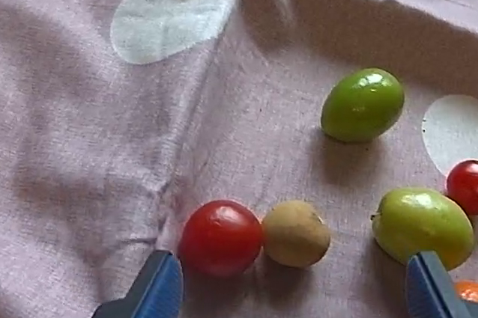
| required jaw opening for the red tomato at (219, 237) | 2.9 cm. |
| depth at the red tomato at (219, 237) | 15.8 cm. |
